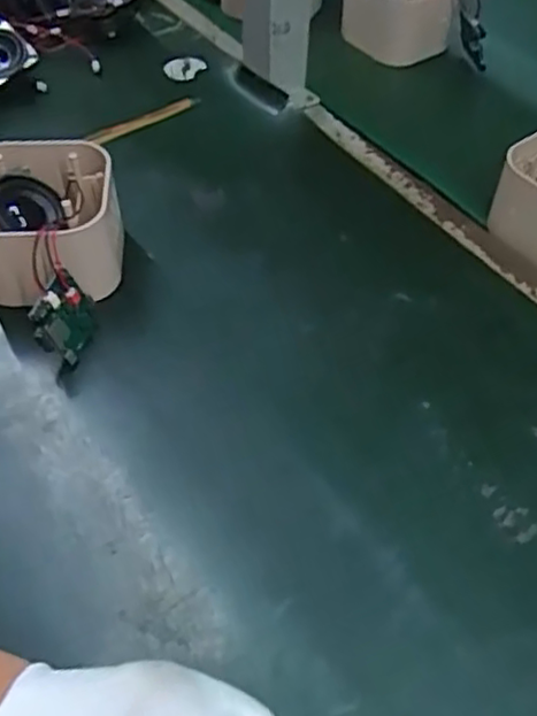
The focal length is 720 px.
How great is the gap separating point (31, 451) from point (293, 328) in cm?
16.8

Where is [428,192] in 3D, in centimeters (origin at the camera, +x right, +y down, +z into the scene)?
(11.9, -12.3, 54.1)

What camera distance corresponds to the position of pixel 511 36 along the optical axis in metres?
0.87

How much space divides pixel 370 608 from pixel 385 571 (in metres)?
0.02

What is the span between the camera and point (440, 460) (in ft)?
1.29

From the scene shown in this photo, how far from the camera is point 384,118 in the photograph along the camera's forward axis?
0.72 metres

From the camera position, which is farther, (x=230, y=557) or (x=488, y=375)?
(x=488, y=375)

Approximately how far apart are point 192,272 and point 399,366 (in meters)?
0.15

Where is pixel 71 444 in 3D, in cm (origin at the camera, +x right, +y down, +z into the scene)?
(-10.8, 4.8, 40.1)

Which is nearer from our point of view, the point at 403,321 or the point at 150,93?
the point at 403,321

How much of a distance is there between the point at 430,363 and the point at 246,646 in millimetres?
202

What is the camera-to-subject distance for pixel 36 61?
0.61 metres

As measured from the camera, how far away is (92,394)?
0.42m

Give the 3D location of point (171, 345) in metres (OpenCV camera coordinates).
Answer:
(-0.058, -0.007, 0.441)

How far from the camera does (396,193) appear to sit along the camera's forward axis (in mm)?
541

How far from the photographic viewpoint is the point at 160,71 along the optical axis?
63.7 cm

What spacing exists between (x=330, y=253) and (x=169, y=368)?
0.14 meters

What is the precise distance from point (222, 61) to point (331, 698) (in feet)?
1.73

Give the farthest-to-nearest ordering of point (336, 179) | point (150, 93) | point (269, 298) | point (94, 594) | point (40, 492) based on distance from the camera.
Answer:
point (150, 93) → point (336, 179) → point (269, 298) → point (40, 492) → point (94, 594)

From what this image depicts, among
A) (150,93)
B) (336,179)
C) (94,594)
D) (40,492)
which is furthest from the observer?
(150,93)

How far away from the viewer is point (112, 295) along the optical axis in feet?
1.55

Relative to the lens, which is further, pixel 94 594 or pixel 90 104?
pixel 90 104

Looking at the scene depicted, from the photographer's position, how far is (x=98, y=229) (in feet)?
1.41
